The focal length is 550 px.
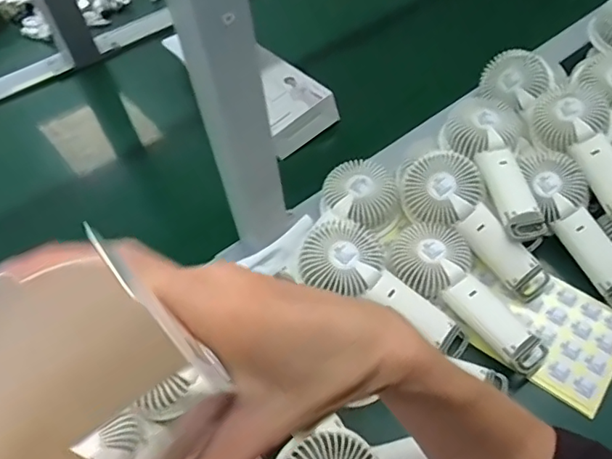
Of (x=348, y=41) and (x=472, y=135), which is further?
(x=348, y=41)

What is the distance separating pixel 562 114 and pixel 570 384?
0.286 metres

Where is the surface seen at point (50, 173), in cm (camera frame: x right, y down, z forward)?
(-76.0, -16.9, 175.6)

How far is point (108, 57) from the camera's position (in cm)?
82.8

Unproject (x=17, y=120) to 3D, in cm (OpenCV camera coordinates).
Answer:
(-79.8, -30.3, 164.4)

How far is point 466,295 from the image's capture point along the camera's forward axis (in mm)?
508

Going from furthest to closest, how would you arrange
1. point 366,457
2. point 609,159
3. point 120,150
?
1. point 120,150
2. point 609,159
3. point 366,457

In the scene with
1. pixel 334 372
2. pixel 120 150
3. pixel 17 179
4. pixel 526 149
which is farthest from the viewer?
pixel 17 179

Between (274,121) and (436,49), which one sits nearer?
(274,121)

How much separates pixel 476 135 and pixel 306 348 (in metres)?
0.416

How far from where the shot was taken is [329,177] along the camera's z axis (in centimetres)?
59.5

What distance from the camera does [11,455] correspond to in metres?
0.177

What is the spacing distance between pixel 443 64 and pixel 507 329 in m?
1.487

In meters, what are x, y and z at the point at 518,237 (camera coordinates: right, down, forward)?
(0.211, 0.008, 0.522)

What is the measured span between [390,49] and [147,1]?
1072 mm

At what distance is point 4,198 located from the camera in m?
1.751

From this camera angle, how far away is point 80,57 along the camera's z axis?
0.798m

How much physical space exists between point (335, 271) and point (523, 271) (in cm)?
19.0

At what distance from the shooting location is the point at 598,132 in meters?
0.549

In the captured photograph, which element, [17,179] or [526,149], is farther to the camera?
[17,179]

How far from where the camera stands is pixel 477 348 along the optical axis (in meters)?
0.506

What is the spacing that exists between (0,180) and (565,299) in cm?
164.9

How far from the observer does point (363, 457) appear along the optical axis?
427 mm
